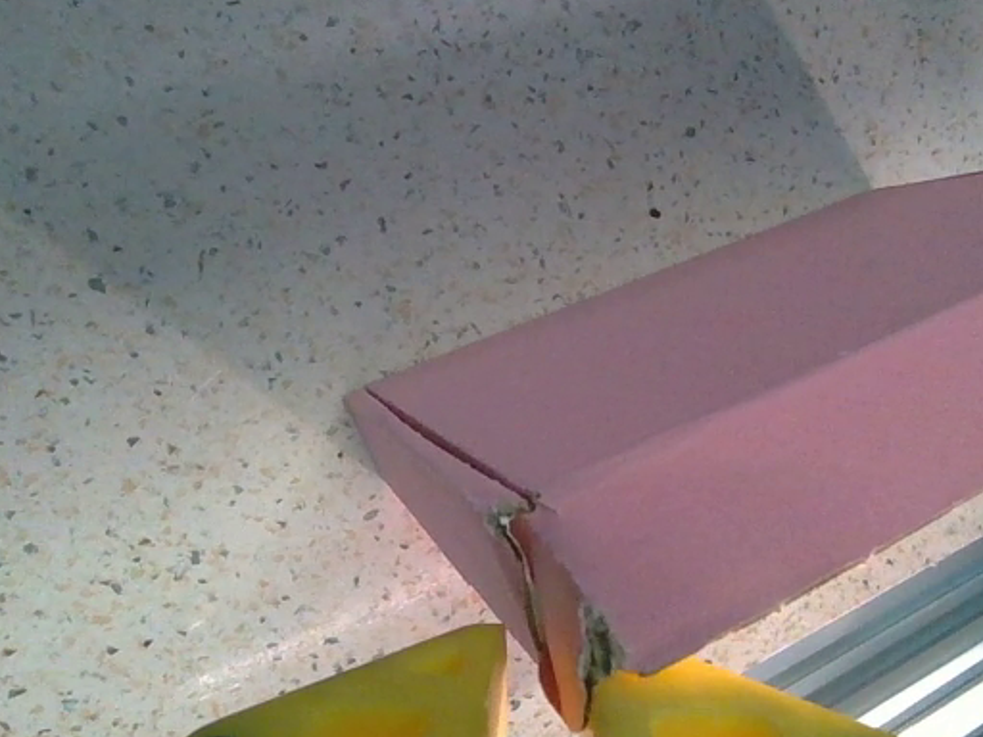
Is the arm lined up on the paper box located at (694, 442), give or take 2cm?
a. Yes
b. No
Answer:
b. No
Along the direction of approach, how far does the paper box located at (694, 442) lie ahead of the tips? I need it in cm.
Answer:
1.7cm
